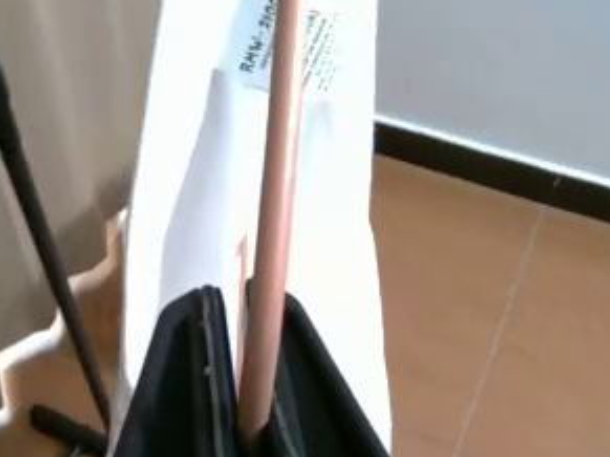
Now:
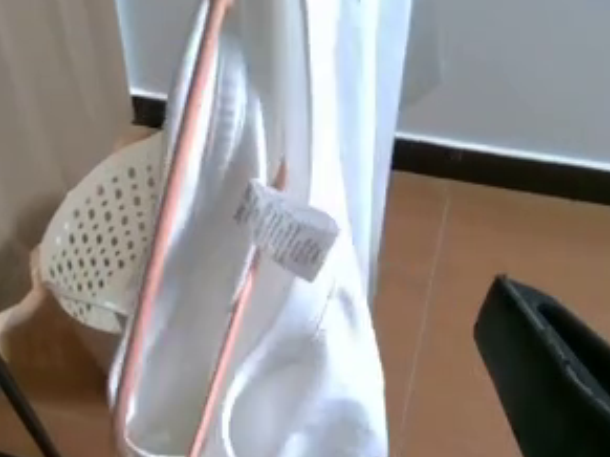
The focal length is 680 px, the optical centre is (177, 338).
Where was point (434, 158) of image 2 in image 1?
[535, 181]
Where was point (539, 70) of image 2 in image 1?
out of view
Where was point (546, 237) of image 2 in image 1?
out of view
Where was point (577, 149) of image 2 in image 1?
out of view
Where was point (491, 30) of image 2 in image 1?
out of view
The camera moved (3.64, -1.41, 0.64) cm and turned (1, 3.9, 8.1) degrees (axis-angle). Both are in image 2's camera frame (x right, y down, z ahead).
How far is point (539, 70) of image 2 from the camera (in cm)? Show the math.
In image 1: out of view, so can't triangulate
Estimated depth ≈ 121.7 cm
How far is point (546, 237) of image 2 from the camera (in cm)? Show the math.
In image 1: out of view, so can't triangulate
Estimated depth ≈ 136.8 cm
